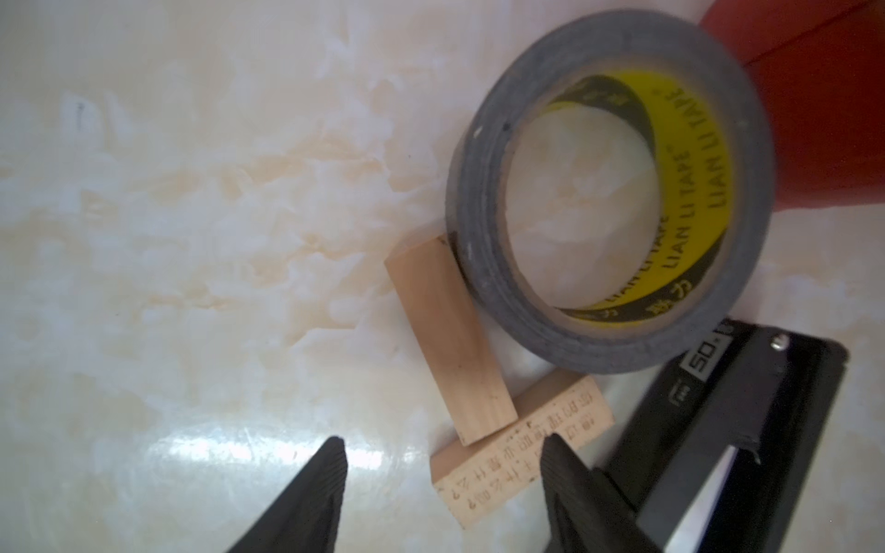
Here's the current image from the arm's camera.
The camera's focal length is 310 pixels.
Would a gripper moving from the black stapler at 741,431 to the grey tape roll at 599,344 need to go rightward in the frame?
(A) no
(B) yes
A
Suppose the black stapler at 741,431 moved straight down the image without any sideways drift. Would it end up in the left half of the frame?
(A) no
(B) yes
A
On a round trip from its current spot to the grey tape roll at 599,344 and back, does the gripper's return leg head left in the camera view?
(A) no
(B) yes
B
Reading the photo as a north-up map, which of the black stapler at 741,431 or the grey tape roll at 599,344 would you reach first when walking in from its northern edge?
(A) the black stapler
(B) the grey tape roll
B
